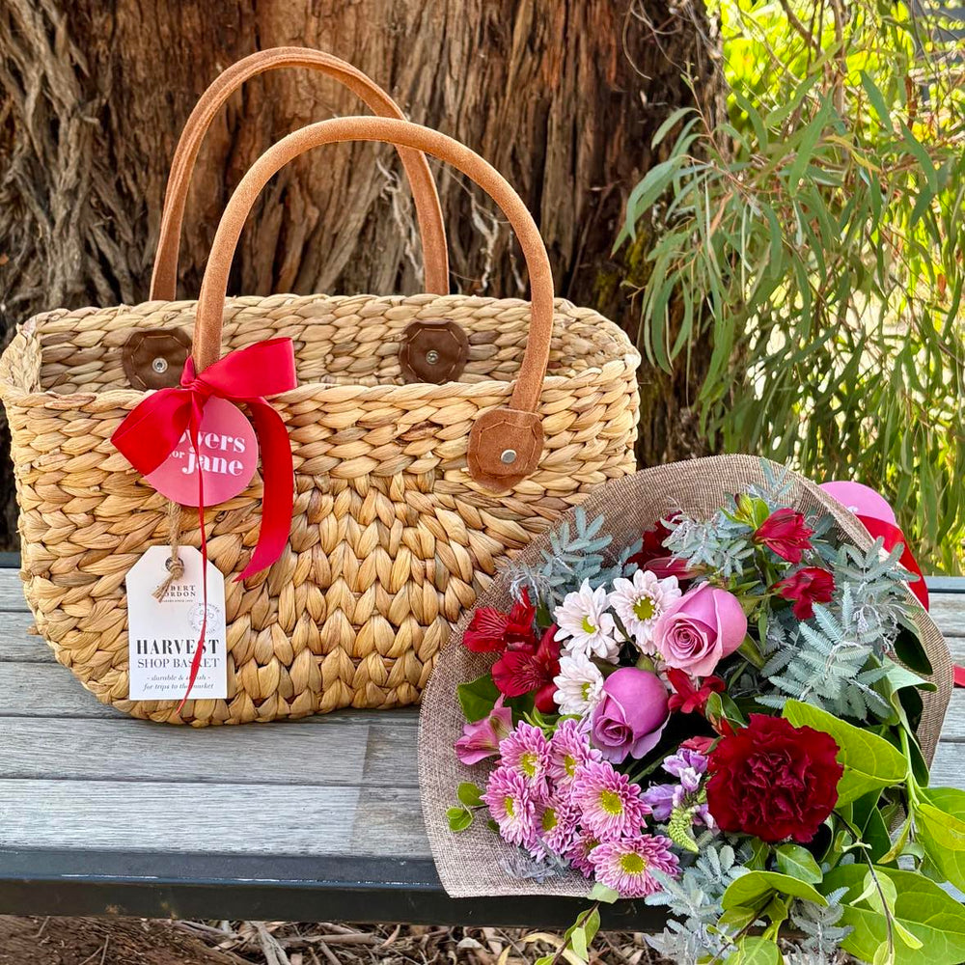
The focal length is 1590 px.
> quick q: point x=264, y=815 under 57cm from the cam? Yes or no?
no
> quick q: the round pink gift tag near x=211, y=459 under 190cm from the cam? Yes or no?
yes
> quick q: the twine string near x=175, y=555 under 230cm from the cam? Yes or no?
yes
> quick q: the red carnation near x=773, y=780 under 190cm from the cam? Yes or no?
yes
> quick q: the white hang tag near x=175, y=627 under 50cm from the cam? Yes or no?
no
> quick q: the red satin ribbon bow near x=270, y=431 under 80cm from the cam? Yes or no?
no
